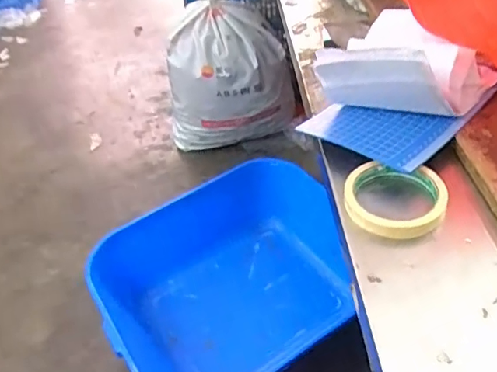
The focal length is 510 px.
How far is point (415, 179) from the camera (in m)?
0.480
